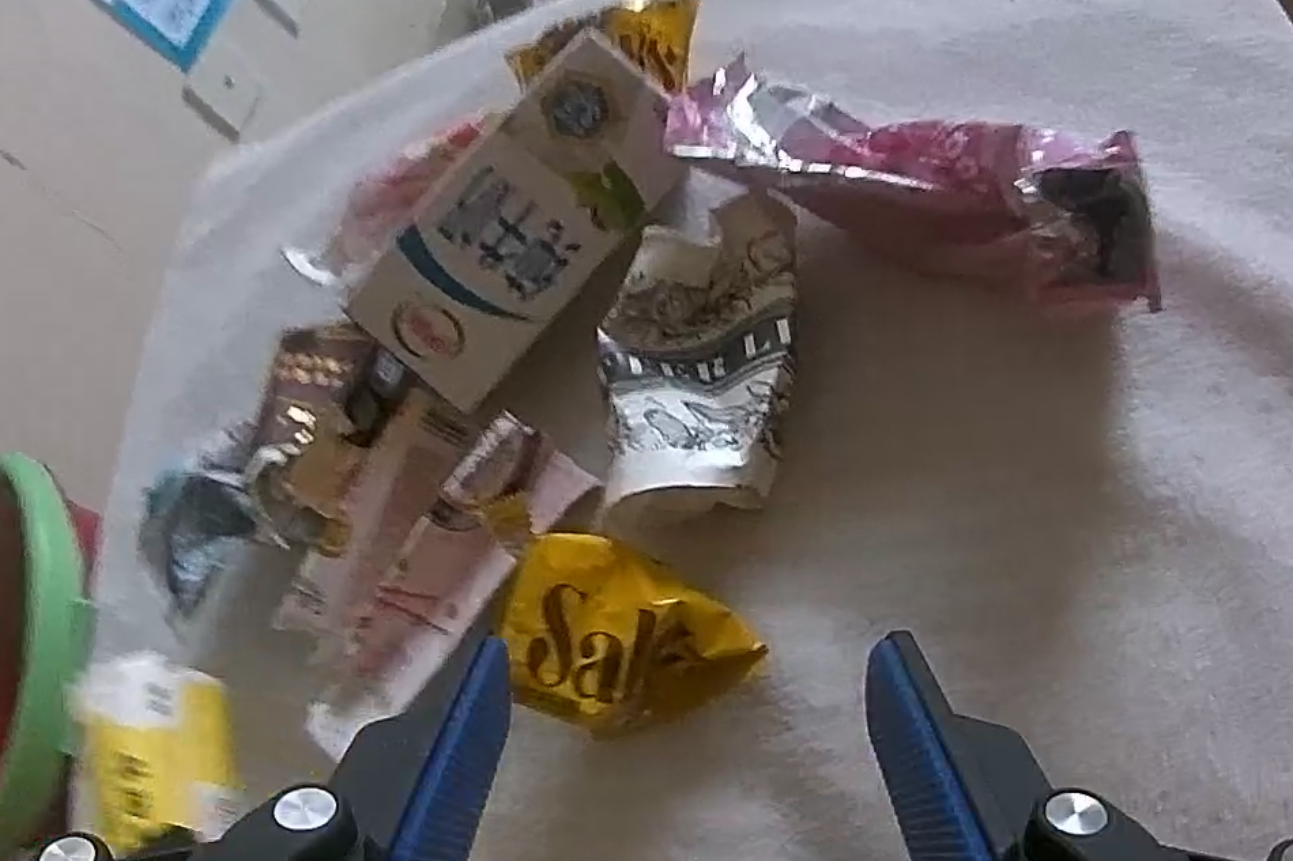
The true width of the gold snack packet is 0.041m.
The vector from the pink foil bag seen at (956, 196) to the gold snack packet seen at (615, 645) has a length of 0.132m.
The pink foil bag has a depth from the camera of 0.190m.
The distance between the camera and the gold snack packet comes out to 0.176m.
